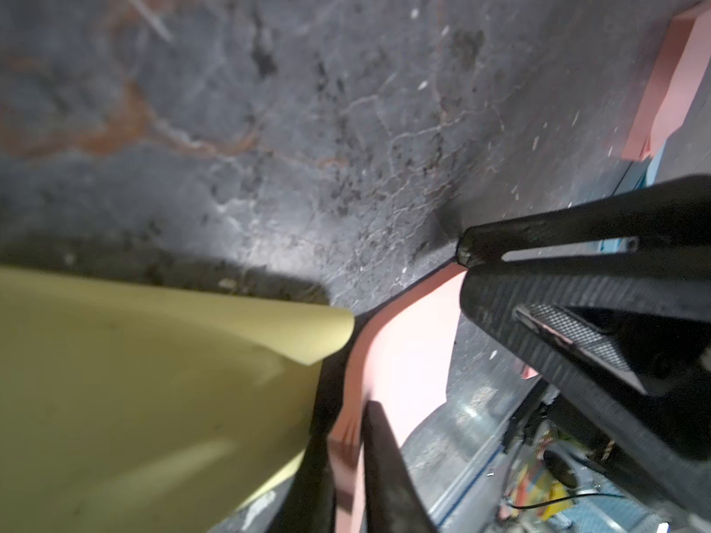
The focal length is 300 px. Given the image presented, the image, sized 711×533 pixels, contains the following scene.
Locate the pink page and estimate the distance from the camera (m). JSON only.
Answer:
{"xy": [352, 383], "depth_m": 0.083}

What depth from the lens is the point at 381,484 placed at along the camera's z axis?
6.9cm

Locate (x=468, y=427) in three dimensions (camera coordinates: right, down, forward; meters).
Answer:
(0.084, 0.113, 0.230)

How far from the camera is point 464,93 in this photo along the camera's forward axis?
77 mm

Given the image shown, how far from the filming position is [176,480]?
0.210 feet

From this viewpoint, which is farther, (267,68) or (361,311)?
(361,311)

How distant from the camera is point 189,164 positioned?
44 millimetres

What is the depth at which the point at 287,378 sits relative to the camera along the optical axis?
0.243 feet

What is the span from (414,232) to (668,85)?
0.213 m

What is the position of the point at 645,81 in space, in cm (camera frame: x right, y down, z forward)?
(17.5, -10.4, 17.8)

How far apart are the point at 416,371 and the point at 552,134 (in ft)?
0.347

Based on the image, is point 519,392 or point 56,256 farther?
point 519,392

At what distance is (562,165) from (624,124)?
0.085 meters

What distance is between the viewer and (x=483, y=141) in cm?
9.1

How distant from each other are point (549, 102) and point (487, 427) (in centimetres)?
25.8

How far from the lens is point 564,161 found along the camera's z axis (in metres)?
0.142

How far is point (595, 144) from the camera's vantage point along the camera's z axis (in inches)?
6.40

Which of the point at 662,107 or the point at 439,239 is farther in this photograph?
the point at 662,107
